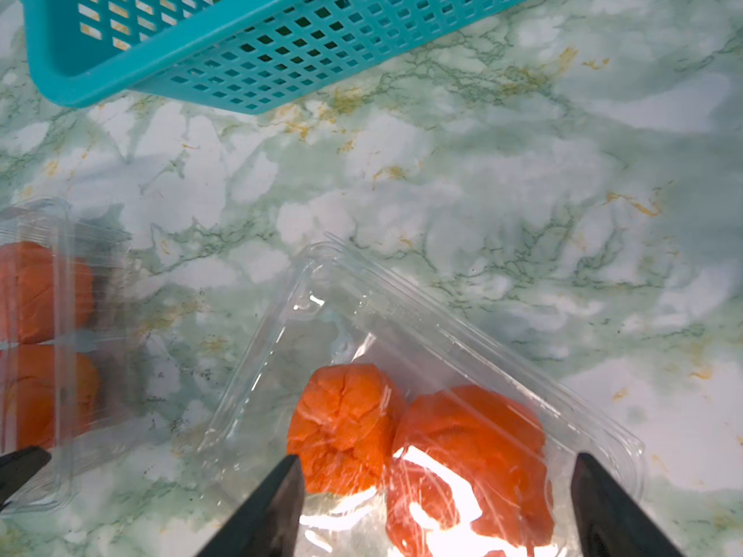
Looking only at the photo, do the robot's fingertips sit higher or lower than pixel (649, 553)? higher
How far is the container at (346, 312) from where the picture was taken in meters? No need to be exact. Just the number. 0.24
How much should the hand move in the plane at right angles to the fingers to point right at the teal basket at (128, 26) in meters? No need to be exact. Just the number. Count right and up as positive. -0.17, 0.10
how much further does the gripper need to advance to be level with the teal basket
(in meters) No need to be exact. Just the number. 0.18
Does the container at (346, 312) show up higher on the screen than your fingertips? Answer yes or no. yes
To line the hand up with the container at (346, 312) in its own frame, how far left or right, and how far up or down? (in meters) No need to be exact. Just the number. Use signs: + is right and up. -0.05, -0.05
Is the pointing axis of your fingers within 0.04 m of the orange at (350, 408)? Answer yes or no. no
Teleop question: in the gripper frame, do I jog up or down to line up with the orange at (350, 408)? down
